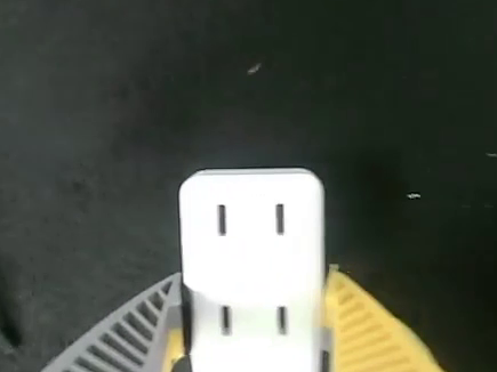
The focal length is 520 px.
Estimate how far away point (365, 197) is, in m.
0.132
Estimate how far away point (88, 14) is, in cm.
13.0
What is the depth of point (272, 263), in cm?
11.7
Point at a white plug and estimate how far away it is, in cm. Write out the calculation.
Pixel: (251, 224)
Opposite edges: (188, 292), (322, 289)
Span in pixels = sqrt((322 - 188)^2 + (292 - 289)^2) = 134 px
Physical span: about 3.1 cm
Depth = focal length * physical span / span in pixels = 520 * 3.1 / 134 = 12.0 cm
